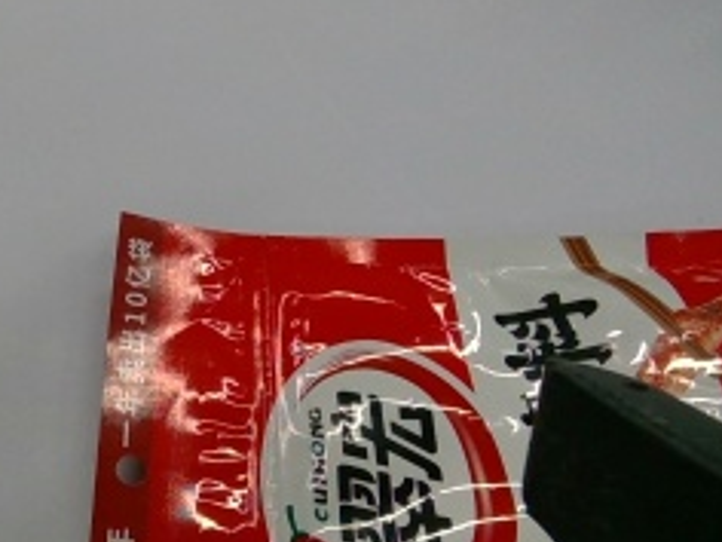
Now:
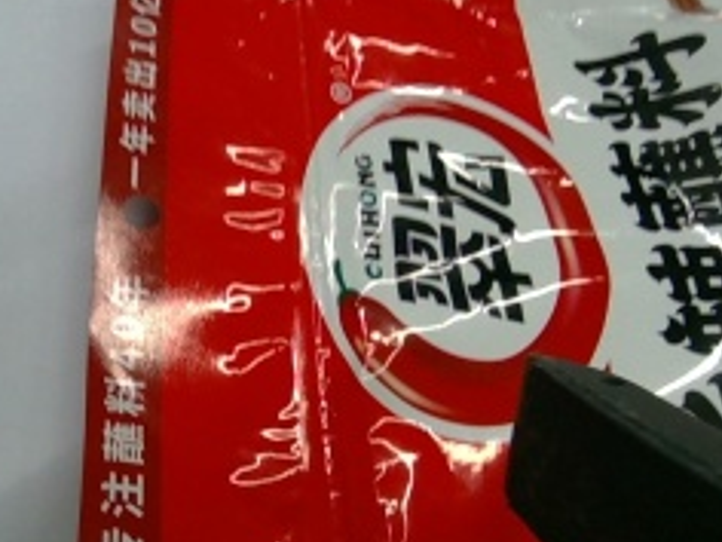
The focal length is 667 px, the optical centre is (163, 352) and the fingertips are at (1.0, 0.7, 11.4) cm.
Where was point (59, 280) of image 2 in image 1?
[65, 515]
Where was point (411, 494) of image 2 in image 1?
out of view
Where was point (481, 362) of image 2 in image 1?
out of view
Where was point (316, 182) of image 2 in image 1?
[276, 431]
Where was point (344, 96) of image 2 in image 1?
[301, 352]
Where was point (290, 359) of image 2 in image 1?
out of view
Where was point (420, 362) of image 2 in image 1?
out of view
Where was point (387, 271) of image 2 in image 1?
[332, 514]
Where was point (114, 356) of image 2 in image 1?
out of view
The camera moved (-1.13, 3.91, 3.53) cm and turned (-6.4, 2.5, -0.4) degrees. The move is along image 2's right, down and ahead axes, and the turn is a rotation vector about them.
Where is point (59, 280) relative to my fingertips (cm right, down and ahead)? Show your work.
Same point in image 1: (65, 515)
Lens distortion: small
Corrected for the turn = (65, 515) rotated by (6.4, -2.5, 0.4) degrees = (37, 438)
Parallax in y = 438 - 280 = 158 px
Pixels from centre = 438 - 352 = 86 px
Depth = (focal length × move down - pixels from centre × move ahead) / parallax = (667 × 3.91 - 86 × 3.53) / 158 = (2607.97 - 303.58) / 158 = 2304.39 / 158 = 14.6 cm
Right of the camera = (x - centre x) × depth / focal length = (59 - 163) × 14.6 / 667 = -2.3 cm
Down from the camera = (y - centre y) × depth / focal length = (280 - 352) × 14.6 / 667 = -1.6 cm
Offset = (right, down, depth) - fingertips = (-2.3, -1.6, 14.6) - (1.0, 0.7, 11.4) = (-3.3, -2.3, 3.2) cm
Between the fingers? no
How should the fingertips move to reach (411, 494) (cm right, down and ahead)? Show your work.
Same point in image 1: out of view, so can't triangulate
Depth by eye ≈ 11.9 cm
Right of the camera = (x - centre x) × depth / focal length = (411 - 163) × 11.9 / 667 = 4.4 cm
Down from the camera = (y - centre y) × depth / focal length = (494 - 352) × 11.9 / 667 = 2.5 cm
Offset = (right, down, depth) - fingertips = (4.4, 2.5, 11.9) - (1.0, 0.7, 11.4) = (3.4, 1.8, 0.5) cm
Between the fingers? no
